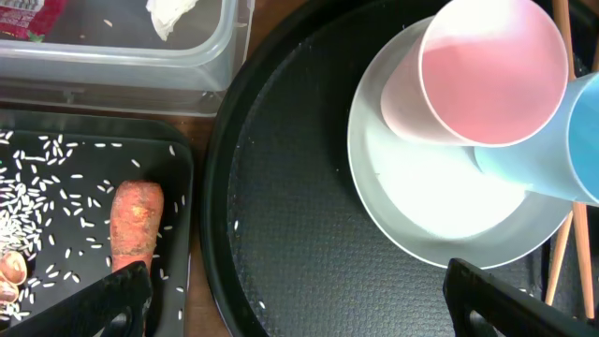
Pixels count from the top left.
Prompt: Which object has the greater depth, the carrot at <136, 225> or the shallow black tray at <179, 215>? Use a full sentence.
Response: Comparing the carrot at <136, 225> with the shallow black tray at <179, 215>, the object at greater depth is the shallow black tray.

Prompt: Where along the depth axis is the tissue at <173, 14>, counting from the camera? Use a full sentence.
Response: The depth at the tissue at <173, 14> is 8.1 inches.

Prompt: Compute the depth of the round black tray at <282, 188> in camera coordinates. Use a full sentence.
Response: From the viewpoint of this photo, the round black tray at <282, 188> is 9.0 inches away.

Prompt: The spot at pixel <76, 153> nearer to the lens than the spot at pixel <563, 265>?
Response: yes

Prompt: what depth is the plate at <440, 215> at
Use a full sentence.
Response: The depth of the plate at <440, 215> is 9.4 inches.

